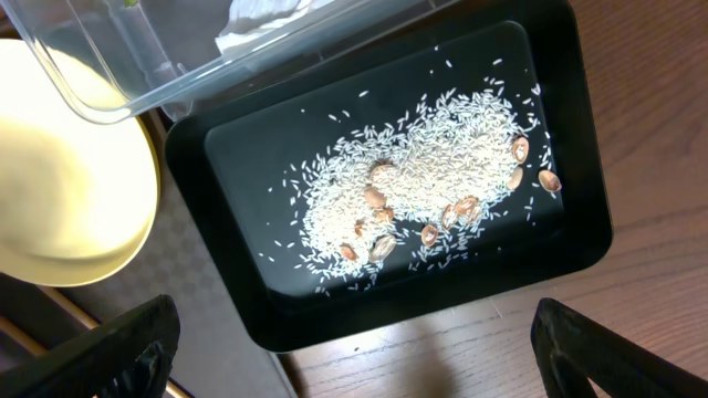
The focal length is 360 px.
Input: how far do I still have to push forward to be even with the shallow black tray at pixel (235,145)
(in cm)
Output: 19.4
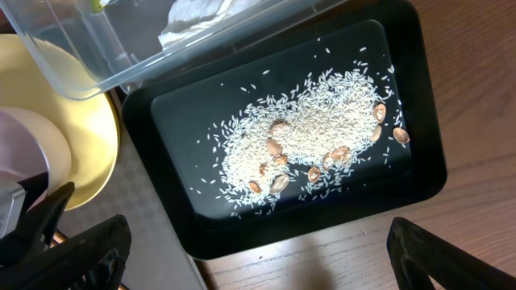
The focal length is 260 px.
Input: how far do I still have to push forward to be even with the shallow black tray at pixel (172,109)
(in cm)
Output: 19.4
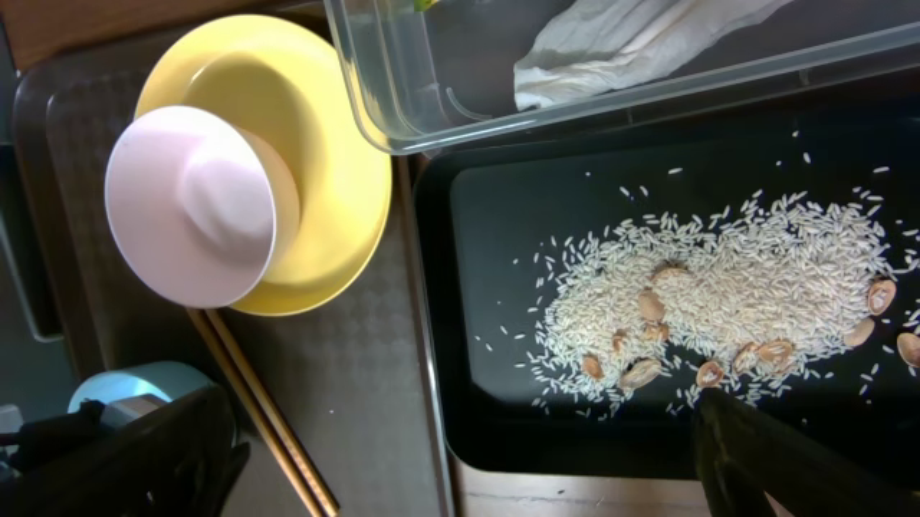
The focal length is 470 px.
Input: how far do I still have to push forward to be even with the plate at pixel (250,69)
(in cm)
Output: 25.0
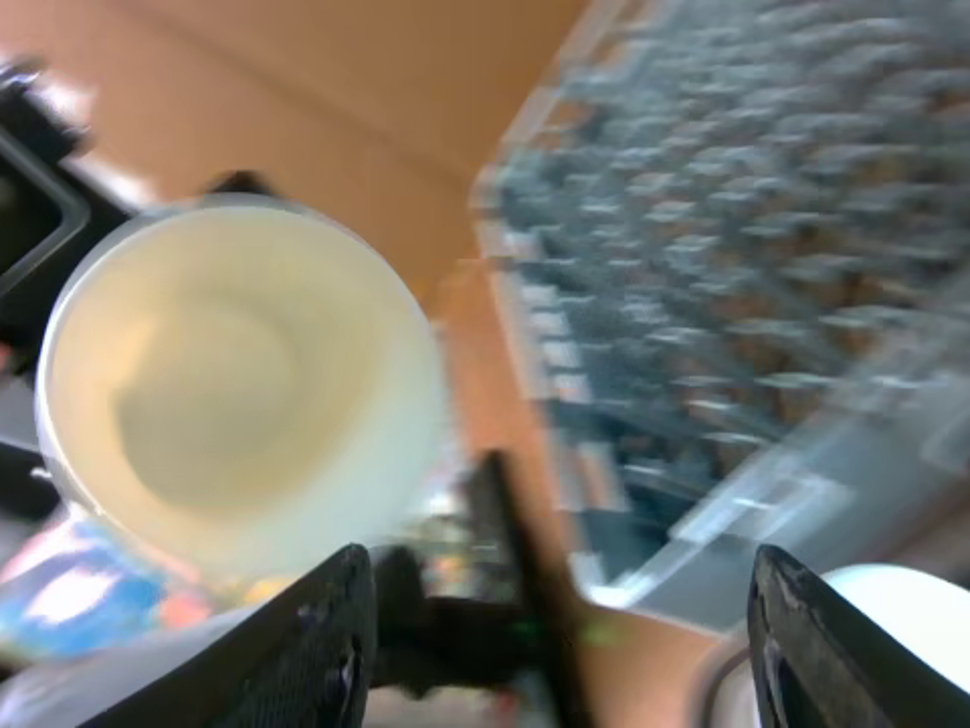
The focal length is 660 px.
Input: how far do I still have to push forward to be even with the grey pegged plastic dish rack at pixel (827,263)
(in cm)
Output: 32.5
